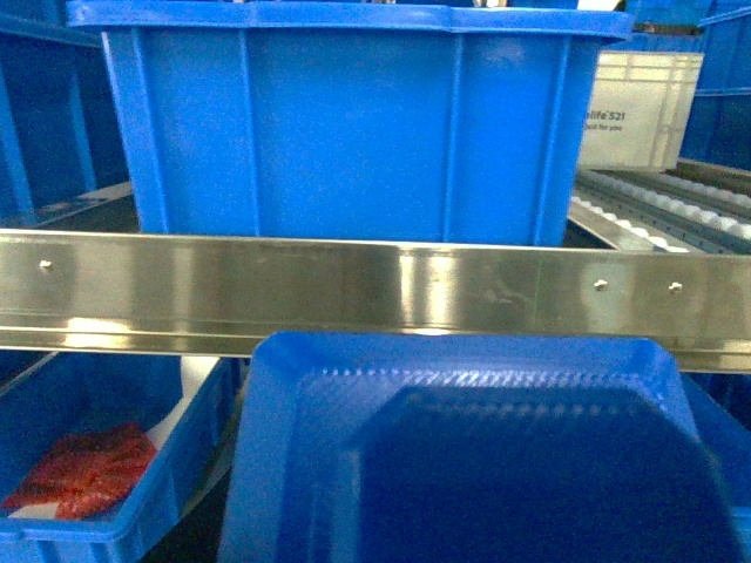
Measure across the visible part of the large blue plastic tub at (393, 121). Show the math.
Physical size ≈ 30.2 cm
Endpoints: (119, 113), (582, 128)
Apparent size = √((582 − 119)² + (128 − 113)²) = 463 px
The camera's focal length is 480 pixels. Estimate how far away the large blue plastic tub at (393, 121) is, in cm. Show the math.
Depth = focal length × physical size ÷ apparent size = 480 × 30.2 ÷ 463 = 31.3 cm
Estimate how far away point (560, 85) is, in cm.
29.7
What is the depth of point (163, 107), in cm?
30.1
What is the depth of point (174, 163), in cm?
31.6
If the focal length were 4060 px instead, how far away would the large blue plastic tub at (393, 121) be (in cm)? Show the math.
Depth = focal length × physical size ÷ apparent size = 4060 × 30.2 ÷ 463 = 264.8 cm
